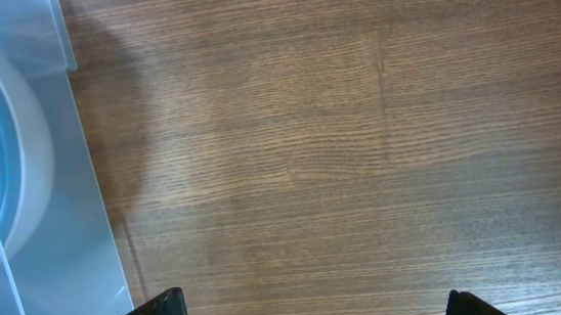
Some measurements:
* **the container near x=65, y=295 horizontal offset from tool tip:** left 8 inches
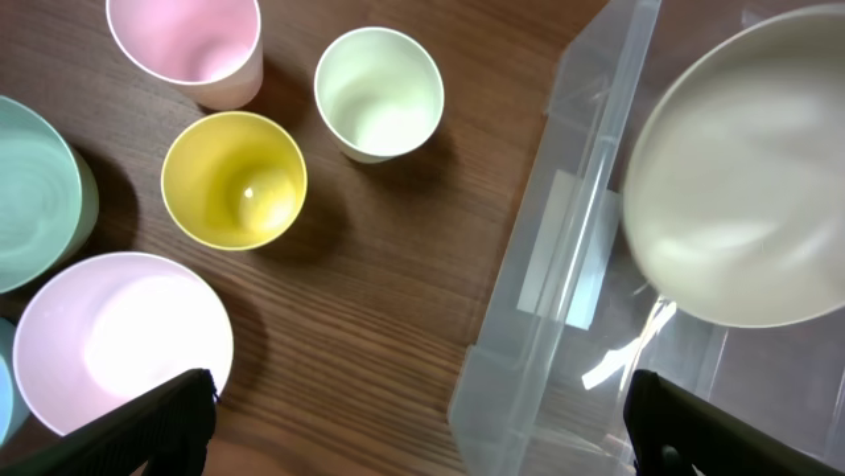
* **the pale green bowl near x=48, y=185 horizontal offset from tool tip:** left 10 inches
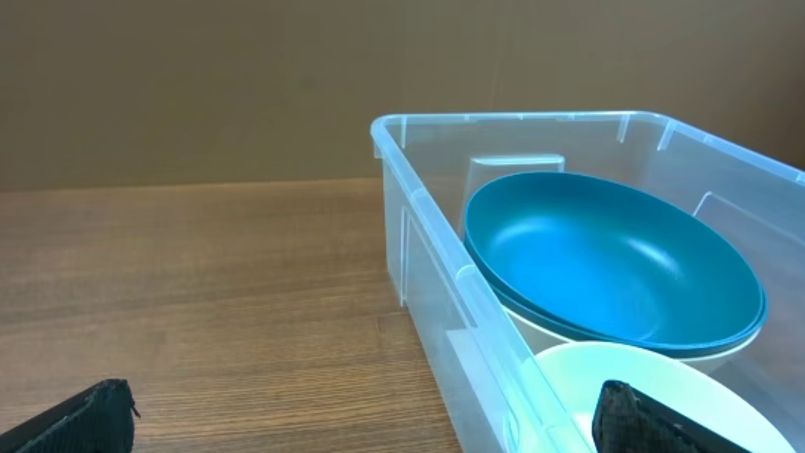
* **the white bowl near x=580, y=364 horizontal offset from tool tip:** right 5 inches
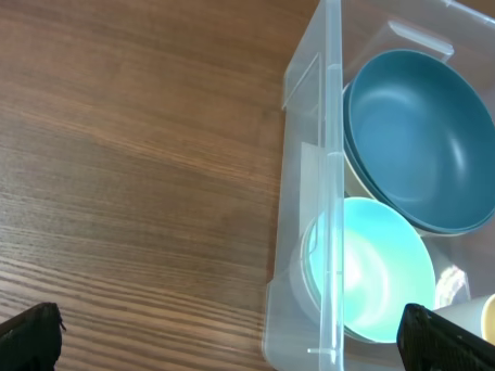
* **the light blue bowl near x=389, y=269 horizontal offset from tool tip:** right 6 inches
